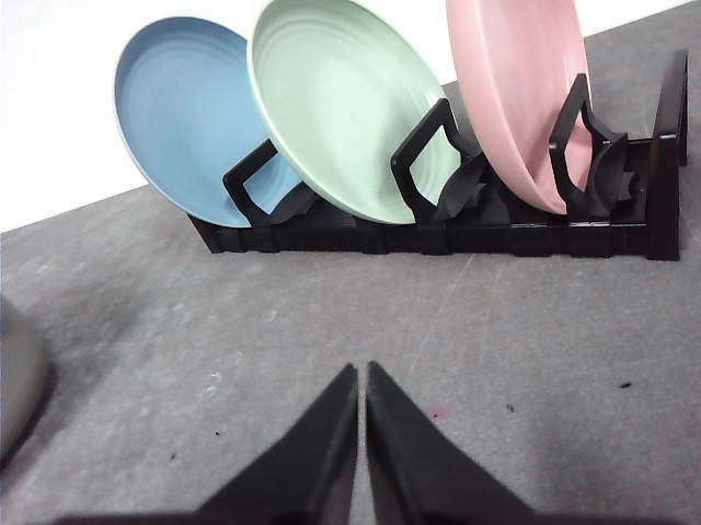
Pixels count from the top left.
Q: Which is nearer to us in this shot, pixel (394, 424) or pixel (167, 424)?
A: pixel (394, 424)
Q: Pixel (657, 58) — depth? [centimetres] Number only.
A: 50.9
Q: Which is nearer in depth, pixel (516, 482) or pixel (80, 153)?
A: pixel (516, 482)
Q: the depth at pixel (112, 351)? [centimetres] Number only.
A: 41.5
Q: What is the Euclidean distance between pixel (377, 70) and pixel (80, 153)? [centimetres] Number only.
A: 57.0
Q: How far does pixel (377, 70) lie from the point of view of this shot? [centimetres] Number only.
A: 43.2
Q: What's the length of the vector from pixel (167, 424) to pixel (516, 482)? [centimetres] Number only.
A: 21.6
